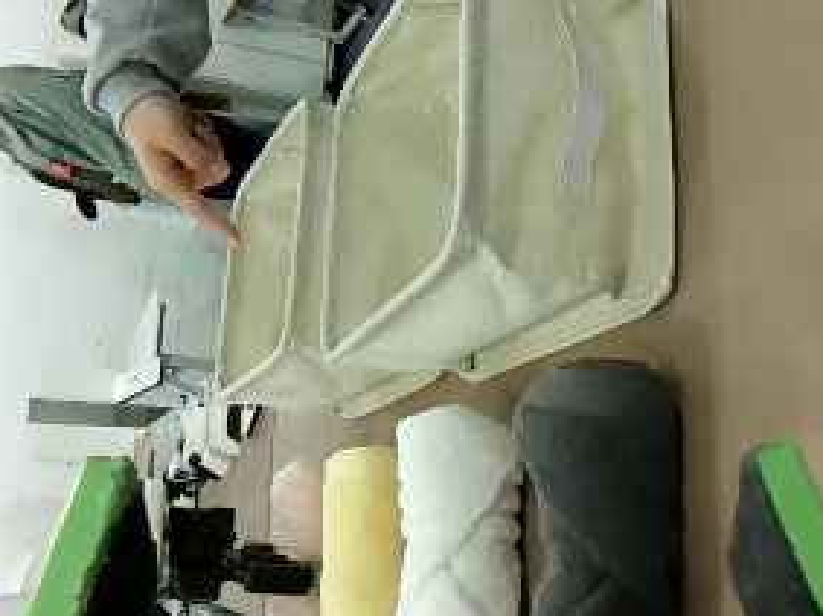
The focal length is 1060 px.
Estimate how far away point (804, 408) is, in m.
0.451
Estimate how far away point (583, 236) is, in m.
0.554
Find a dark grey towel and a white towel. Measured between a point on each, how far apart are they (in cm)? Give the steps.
Dark grey towel: pixel (597, 428), depth: about 50.7 cm
White towel: pixel (463, 475), depth: about 64.0 cm
Offset across the image: about 8.7 cm
Depth offset = 64.0 - 50.7 = 13.3 cm
Straight-line distance = sqrt(offset across the image^2 + depth offset^2) = sqrt(8.7^2 + 13.3^2) = 15.9 cm
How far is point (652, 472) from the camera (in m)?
0.503
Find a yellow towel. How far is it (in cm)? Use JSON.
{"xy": [359, 576], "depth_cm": 78.8}
